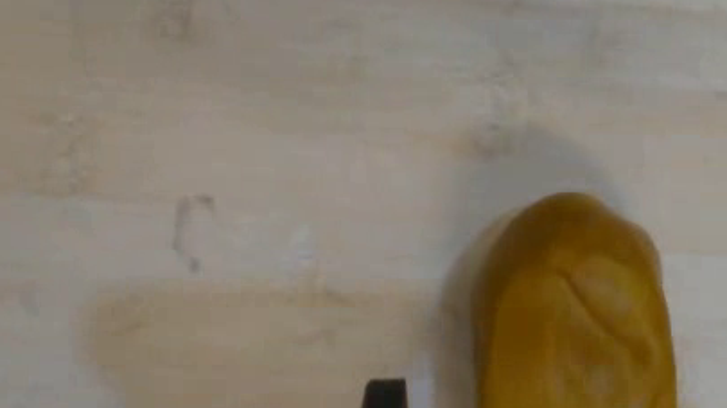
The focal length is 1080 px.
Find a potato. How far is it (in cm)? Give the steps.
Position in the image: (573, 371)
Endpoints: (475, 378), (676, 374)
Apparent size = √((676 - 475)² + (378 - 374)²) = 201 px
True size ≈ 5.0 cm
Depth = focal length · true size / apparent size = 1080 · 5.0 / 201 = 26.9 cm
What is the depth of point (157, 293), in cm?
32.2
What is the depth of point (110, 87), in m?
0.327
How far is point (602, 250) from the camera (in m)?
0.277
